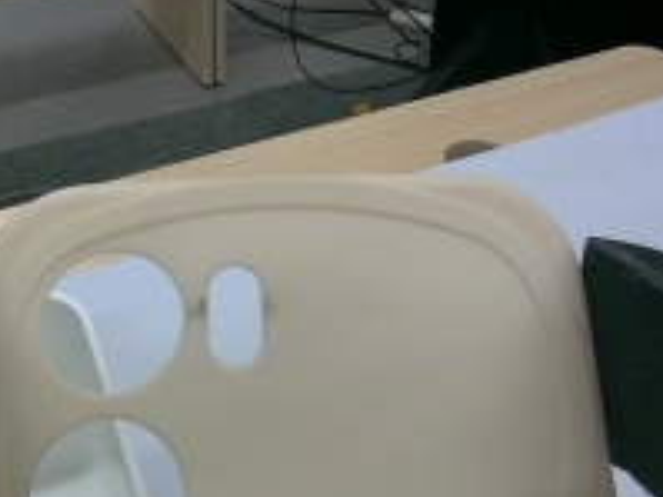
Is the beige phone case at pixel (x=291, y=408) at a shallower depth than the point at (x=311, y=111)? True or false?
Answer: true
